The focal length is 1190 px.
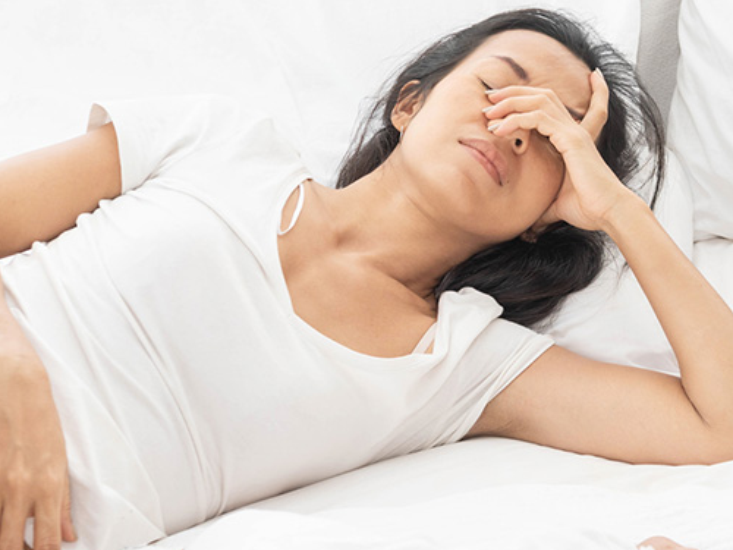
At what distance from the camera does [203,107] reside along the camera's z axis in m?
1.57

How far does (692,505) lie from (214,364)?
0.53m

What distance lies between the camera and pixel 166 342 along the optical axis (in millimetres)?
1314

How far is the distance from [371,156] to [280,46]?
1.01 feet

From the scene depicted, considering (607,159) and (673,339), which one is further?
(607,159)

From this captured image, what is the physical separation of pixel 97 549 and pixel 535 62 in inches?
32.6

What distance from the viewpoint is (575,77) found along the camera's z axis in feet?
5.23

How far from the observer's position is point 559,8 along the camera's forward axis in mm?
1939

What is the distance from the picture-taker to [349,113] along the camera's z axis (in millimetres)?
1885

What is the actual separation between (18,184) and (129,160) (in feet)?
0.43

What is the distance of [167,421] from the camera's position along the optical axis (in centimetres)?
129

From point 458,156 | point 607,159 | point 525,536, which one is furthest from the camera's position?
point 607,159

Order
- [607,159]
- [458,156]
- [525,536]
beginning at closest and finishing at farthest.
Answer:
[525,536] < [458,156] < [607,159]

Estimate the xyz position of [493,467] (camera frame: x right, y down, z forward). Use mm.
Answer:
(147, 224, 1376)

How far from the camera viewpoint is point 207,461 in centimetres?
130

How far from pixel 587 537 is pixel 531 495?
0.25m

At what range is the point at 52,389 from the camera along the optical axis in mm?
1235

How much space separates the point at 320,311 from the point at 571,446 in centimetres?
34

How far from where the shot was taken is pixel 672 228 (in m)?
1.79

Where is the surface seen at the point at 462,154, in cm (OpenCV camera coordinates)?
(12, -15, 145)

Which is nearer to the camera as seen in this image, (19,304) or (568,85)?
(19,304)

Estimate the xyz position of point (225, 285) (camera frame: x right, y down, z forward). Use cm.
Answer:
(-15, 1, 134)

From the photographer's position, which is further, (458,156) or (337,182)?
(337,182)
